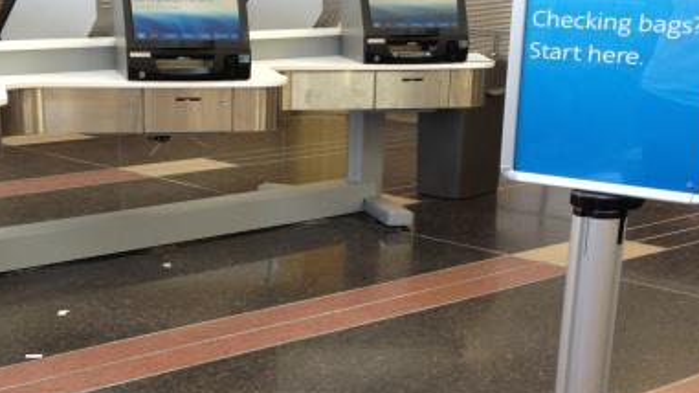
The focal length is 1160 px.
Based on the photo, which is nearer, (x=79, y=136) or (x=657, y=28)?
(x=657, y=28)

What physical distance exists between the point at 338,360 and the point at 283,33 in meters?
2.46

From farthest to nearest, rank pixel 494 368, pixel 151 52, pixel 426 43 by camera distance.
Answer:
pixel 426 43
pixel 151 52
pixel 494 368

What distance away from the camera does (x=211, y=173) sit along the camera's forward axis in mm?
7600

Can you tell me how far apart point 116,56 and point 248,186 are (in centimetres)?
197

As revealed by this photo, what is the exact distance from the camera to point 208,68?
5181mm

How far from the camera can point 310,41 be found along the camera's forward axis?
6.25 meters

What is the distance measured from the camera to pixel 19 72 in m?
5.23

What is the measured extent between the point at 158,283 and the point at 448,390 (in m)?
1.65

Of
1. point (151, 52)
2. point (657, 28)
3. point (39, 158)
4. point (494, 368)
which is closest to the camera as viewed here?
point (657, 28)

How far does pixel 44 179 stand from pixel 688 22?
236 inches

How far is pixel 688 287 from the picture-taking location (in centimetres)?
530

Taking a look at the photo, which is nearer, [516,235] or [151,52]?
[151,52]

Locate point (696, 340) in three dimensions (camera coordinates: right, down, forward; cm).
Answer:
(135, 56, 455)

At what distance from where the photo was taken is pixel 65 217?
619 centimetres

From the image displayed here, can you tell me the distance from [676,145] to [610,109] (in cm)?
12

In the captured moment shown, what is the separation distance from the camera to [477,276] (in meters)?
5.38

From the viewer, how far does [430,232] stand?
6210mm

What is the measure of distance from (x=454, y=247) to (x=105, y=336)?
214cm

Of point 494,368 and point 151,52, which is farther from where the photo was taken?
point 151,52

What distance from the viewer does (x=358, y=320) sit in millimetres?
4676

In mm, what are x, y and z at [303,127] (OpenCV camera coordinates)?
(-382, -569, 9663)

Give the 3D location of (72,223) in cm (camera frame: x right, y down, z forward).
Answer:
(-130, 12, 542)
